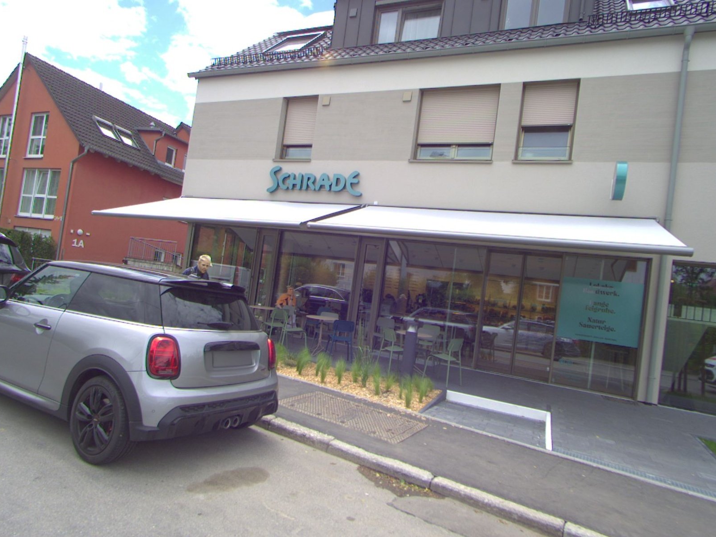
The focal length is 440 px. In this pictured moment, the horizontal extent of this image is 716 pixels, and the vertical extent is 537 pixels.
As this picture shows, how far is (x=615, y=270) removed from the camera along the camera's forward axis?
1295 centimetres

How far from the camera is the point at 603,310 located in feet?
29.1

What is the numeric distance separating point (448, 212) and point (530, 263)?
3.53 metres

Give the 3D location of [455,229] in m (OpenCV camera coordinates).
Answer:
(1.75, -0.67, 7.92)

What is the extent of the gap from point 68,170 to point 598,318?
842 inches

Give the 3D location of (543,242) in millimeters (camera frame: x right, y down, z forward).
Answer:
(2739, -361, 6553)

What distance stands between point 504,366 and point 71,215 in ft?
61.9

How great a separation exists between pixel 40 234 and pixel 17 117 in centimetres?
694

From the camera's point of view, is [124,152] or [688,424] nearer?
[688,424]

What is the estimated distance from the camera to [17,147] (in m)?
21.5

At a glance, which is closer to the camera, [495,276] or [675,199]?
[675,199]

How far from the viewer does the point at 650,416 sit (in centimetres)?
711

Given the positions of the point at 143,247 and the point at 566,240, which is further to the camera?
the point at 143,247

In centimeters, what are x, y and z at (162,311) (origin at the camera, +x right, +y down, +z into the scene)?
(-149, 32, 336)

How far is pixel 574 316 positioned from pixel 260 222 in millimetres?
6609

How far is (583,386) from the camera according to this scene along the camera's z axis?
9.11m

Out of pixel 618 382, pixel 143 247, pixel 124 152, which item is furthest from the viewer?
pixel 143 247

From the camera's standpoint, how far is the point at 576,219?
868 cm

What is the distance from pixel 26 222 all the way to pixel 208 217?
55.5ft

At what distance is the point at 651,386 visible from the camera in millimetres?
8092

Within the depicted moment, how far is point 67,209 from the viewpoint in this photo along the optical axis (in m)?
19.4

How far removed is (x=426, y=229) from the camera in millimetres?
7577

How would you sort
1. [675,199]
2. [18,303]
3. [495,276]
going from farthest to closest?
[495,276]
[675,199]
[18,303]
